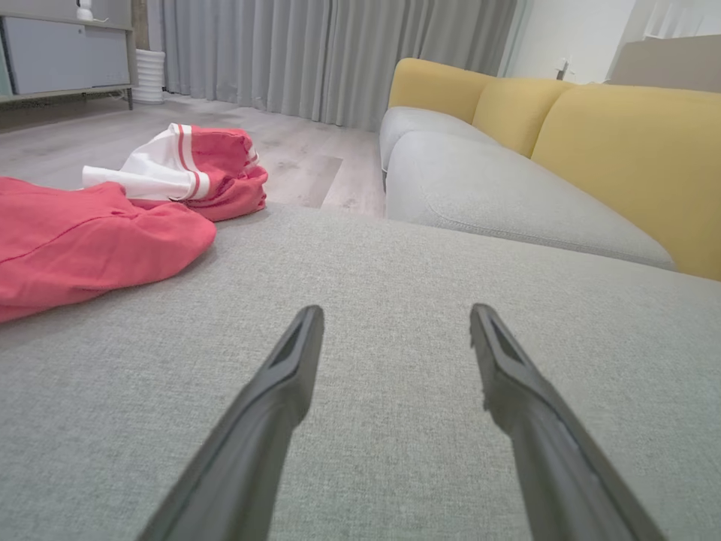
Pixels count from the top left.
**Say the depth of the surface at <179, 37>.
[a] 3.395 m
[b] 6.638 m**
a

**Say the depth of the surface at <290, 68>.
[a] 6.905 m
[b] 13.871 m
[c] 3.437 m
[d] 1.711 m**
c

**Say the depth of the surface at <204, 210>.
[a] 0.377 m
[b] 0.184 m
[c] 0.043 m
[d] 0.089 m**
a

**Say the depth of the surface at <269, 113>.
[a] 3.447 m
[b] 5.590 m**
a

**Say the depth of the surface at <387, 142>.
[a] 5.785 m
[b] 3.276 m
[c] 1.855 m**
c

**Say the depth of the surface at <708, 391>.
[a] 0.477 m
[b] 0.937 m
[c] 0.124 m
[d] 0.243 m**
d

